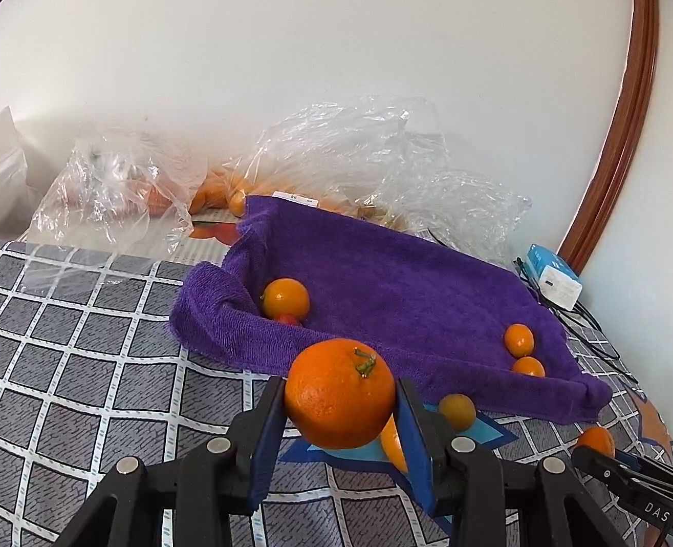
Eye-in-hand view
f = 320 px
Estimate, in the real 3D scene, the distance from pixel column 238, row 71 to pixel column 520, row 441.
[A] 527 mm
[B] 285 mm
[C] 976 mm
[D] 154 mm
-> [A]
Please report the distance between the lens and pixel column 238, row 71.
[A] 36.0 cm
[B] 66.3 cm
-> [A]
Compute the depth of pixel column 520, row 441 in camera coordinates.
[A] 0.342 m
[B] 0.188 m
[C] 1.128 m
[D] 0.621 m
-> [B]
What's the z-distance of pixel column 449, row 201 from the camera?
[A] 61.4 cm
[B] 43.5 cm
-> [B]
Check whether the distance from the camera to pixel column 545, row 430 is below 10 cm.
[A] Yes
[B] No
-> [B]
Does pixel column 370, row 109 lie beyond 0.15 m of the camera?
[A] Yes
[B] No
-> [A]
